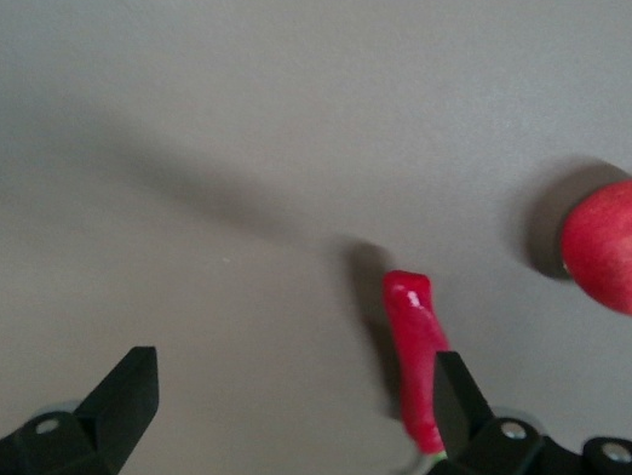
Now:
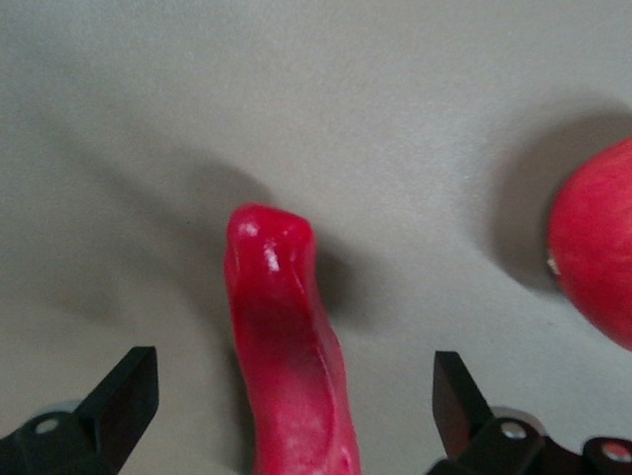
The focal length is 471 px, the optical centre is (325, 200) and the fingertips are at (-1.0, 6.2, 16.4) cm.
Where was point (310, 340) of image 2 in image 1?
[435, 340]
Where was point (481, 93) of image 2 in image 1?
[504, 168]
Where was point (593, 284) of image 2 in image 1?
[589, 281]
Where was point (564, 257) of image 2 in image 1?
[572, 266]
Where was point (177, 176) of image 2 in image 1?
[334, 253]
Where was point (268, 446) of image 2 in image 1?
[415, 401]
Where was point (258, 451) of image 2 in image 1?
[408, 405]
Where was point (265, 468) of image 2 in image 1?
[414, 414]
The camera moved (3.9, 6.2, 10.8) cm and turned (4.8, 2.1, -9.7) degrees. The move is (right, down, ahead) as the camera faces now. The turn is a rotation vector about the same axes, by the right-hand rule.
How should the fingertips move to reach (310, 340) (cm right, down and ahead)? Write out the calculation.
Match in image 1: (435, 340)
Lens distortion: small
Corrected for the turn = (435, 340) rotated by (-4.8, -2.1, 9.7) degrees = (391, 399)
Shift in x = 391 - 310 = 81 px
Pixels from centre = 391 - 325 = 66 px
Depth = (focal length × move right - pixels from centre × move ahead) / shift = (471 × 3.9 - 66 × 10.8) / 81 = (1836.9 - 712.8) / 81 = 1124.1 / 81 = 13.9 cm
Right of the camera = (x - centre x) × depth / focal length = (310 - 325) × 13.9 / 471 = -0.4 cm
Down from the camera = (y - centre y) × depth / focal length = (340 - 200) × 13.9 / 471 = 4.1 cm
Offset = (right, down, depth) - fingertips = (-0.4, 4.1, 13.9) - (-1.0, 6.2, 16.4) = (0.6, -2.1, -2.5) cm
Would the fingertips close on that exact spot? no
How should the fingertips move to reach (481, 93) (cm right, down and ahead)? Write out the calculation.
Match in image 1: (504, 168)
Lens distortion: small
Corrected for the turn = (504, 168) rotated by (-4.8, -2.1, 9.7) degrees = (484, 236)
Shift in y = 236 - 93 = 143 px
Pixels from centre = 236 - 200 = 36 px
Depth = (focal length × move down - pixels from centre × move ahead) / shift = (471 × 6.2 - 36 × 10.8) / 143 = (2920.2 - 388.8) / 143 = 2531.4 / 143 = 17.7 cm
Right of the camera = (x - centre x) × depth / focal length = (481 - 325) × 17.7 / 471 = 5.9 cm
Down from the camera = (y - centre y) × depth / focal length = (93 - 200) × 17.7 / 471 = -4.0 cm
Offset = (right, down, depth) - fingertips = (5.9, -4.0, 17.7) - (-1.0, 6.2, 16.4) = (6.9, -10.2, 1.3) cm
Would the fingertips close on that exact spot? no
